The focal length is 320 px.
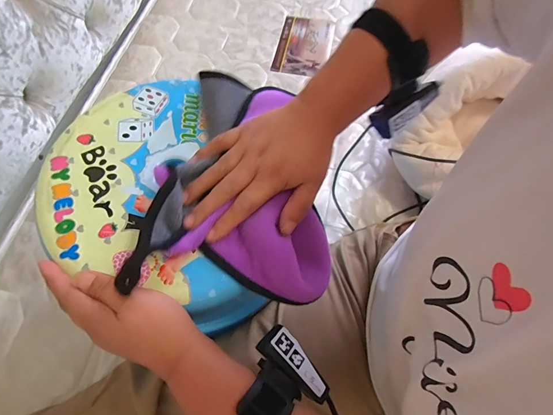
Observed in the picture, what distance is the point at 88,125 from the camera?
0.343 m

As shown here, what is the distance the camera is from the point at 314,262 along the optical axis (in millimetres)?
301

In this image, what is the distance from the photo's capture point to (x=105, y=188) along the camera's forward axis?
31.5 centimetres

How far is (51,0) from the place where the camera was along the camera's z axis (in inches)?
20.55

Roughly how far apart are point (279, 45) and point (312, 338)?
0.680 m

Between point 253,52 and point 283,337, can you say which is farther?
point 253,52

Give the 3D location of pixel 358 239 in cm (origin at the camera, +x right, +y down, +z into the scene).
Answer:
(12.1, 4.7, 47.6)

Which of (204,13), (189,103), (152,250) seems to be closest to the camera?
(152,250)

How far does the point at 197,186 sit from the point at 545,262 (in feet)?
0.839

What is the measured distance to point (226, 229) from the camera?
291 millimetres

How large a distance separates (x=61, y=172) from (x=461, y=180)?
35.2cm

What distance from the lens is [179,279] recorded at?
283 mm

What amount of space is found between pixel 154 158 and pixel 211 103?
83mm

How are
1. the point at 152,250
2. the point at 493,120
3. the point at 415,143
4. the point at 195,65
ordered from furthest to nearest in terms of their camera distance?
the point at 195,65, the point at 415,143, the point at 152,250, the point at 493,120

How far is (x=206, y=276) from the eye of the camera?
289mm

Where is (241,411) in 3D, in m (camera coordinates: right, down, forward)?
(-0.025, 0.148, 0.233)

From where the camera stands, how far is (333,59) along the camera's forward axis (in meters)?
0.284

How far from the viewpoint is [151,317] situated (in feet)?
0.825

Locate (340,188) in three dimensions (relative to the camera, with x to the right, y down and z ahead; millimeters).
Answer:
(124, -36, 624)

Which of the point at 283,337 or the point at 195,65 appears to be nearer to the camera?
the point at 283,337

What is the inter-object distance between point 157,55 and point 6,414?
0.722 m

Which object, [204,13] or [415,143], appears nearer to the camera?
[415,143]

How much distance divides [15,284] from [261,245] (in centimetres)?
49.4
